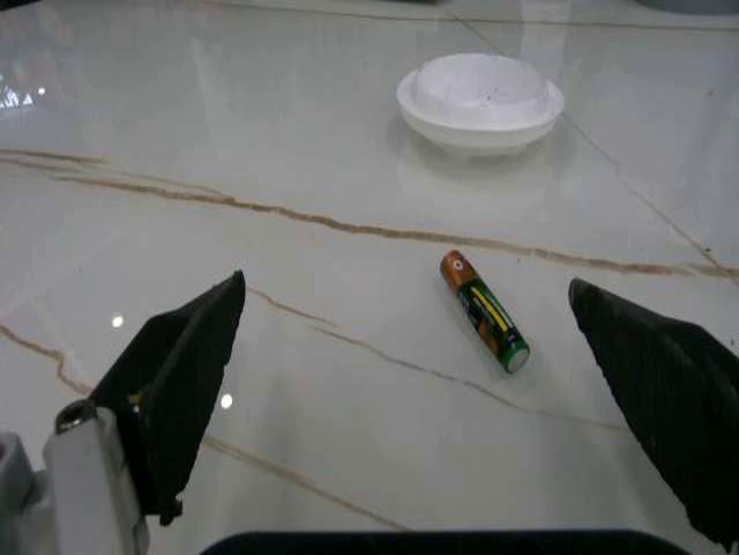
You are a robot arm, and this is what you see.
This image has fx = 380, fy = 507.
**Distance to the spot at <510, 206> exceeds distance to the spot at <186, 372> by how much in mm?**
approx. 100 millimeters

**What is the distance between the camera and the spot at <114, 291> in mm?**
approx. 168 millimeters

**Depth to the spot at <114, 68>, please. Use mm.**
approx. 363 millimeters

